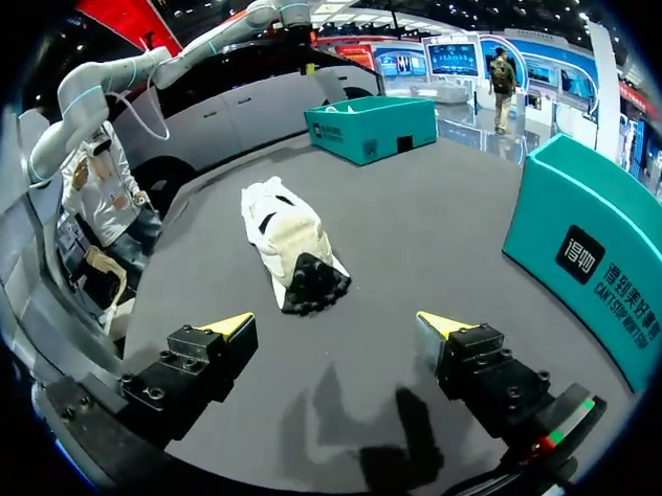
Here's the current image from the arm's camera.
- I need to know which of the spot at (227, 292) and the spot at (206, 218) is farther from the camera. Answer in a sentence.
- Of the spot at (227, 292) and the spot at (206, 218), the one with the larger depth is the spot at (206, 218).
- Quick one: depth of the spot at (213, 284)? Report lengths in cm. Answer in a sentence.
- The estimated depth of the spot at (213, 284) from the camera is 32.3 centimetres.
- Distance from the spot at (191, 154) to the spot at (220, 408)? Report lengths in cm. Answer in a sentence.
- Between the spot at (220, 408) and the spot at (191, 154), the distance is 266.0 centimetres.
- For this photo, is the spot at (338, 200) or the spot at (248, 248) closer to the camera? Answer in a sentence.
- Comparing how far the spot at (338, 200) and the spot at (248, 248) are from the camera, the nearer is the spot at (248, 248).
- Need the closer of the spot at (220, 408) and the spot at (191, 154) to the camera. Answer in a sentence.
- Between the spot at (191, 154) and the spot at (220, 408), the nearer to the camera turns out to be the spot at (220, 408).
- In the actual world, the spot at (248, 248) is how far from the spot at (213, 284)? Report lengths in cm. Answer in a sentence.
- The distance separating the spot at (248, 248) and the spot at (213, 284) is roughly 9.0 centimetres.
